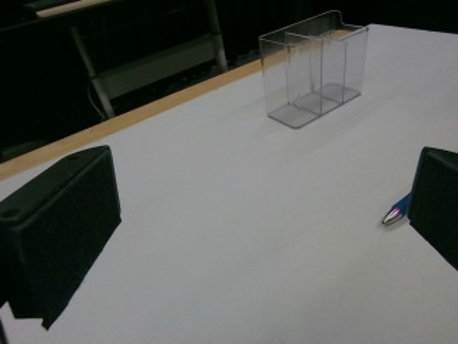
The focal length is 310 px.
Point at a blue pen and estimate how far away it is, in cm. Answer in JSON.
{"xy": [397, 208], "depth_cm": 25.0}
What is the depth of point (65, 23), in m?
1.044
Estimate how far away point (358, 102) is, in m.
0.415
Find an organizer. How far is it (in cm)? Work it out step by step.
Pixel: (312, 52)
Opposite edges: (264, 87), (365, 51)
Size in the image = √((365 - 264)² + (87 - 51)²) = 107 px
Physical size ≈ 12.2 cm
Distance from the camera = focal length × physical size / size in the image = 310 × 12.2 / 107 = 35.3 cm
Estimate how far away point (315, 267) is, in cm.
23.2
